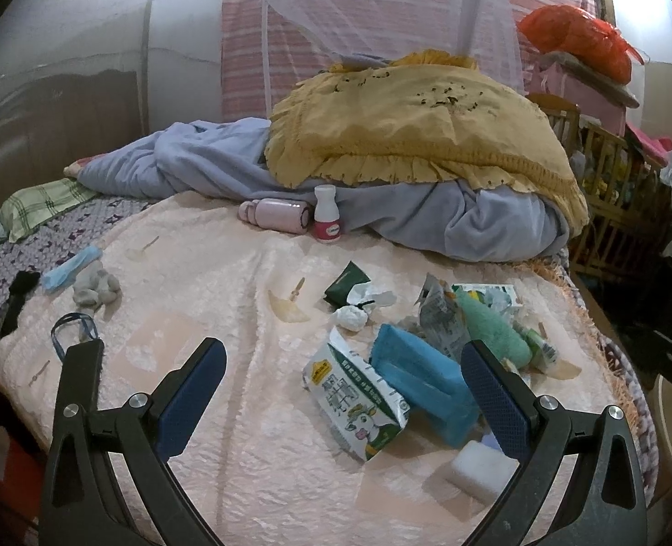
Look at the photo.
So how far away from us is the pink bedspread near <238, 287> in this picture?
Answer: Around 41.7 cm
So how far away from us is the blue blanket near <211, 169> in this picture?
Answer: Around 61.8 cm
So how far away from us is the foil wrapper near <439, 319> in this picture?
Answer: Around 26.0 cm
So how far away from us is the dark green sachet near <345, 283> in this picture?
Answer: Around 40.4 cm
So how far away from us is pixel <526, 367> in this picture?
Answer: Around 26.2 cm
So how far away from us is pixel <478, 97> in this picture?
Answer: Around 42.3 cm
